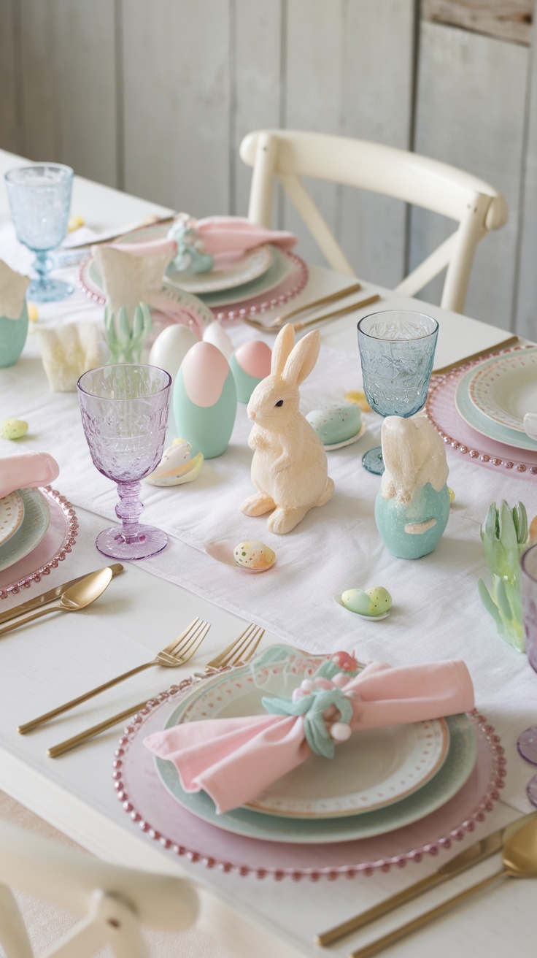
Along the viewing direction, how far away is the purple wine glass @ (125, 445)? No need to be exact.
=> approximately 1.6 meters
what is distance of the pink beaded charger plate @ (294, 854) to the camera
No need to be exact.
=> approximately 1.3 meters
What depth would a depth sensor at the camera report for the white plate with pink dots @ (321, 778)? No need to be exact.
=> approximately 1.3 meters
How far is the gold fork @ (223, 659) from where the picture was taken? No need to be exact.
=> approximately 1.5 meters
